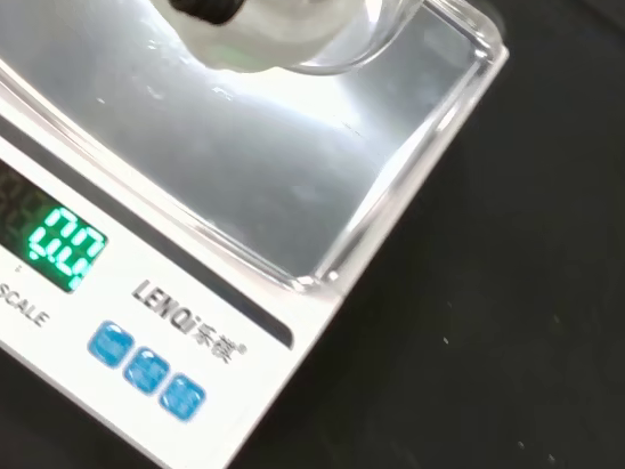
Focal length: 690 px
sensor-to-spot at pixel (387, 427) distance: 30.3 cm.
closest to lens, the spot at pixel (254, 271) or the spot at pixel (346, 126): The spot at pixel (254, 271).
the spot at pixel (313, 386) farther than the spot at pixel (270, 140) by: 4.0 cm.
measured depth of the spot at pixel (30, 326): 25.5 cm.
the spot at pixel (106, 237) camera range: 25.5 cm.
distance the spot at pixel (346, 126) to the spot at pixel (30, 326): 13.9 cm.
